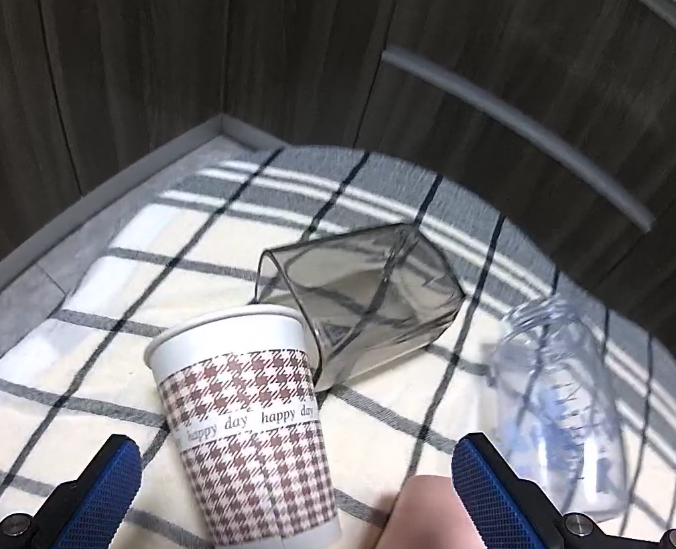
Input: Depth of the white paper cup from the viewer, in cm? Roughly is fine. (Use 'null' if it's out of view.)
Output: 13
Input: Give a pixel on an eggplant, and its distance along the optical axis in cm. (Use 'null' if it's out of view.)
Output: null
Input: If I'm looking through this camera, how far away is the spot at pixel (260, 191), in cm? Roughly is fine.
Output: 29
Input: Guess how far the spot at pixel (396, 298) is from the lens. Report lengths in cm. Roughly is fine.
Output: 20
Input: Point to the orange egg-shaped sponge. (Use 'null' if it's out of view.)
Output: null
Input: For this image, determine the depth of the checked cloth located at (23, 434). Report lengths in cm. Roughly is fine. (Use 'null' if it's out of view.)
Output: 15
